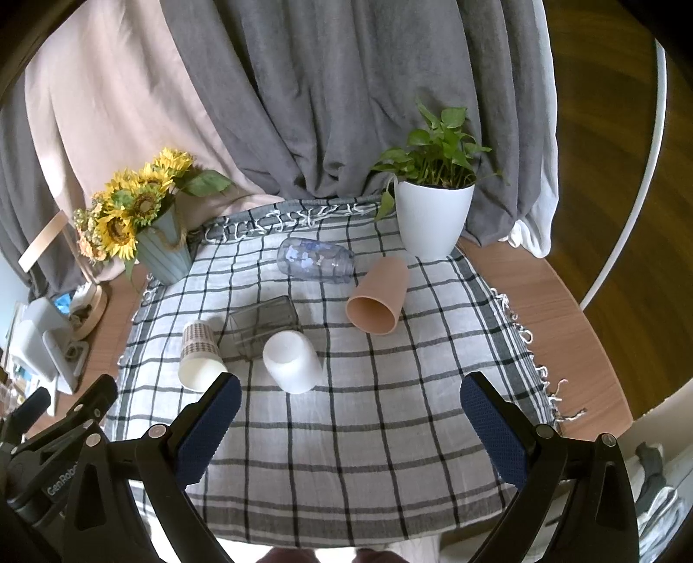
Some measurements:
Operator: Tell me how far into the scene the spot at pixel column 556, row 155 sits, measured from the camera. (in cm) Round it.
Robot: 33
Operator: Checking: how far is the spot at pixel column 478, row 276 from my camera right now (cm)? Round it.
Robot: 43
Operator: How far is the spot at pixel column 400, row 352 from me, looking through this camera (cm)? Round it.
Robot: 36
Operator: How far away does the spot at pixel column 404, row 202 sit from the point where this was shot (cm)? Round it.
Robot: 41
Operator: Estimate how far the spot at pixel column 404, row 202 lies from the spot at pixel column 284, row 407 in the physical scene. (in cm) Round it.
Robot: 36
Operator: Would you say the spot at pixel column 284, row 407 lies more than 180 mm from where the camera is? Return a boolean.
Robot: true
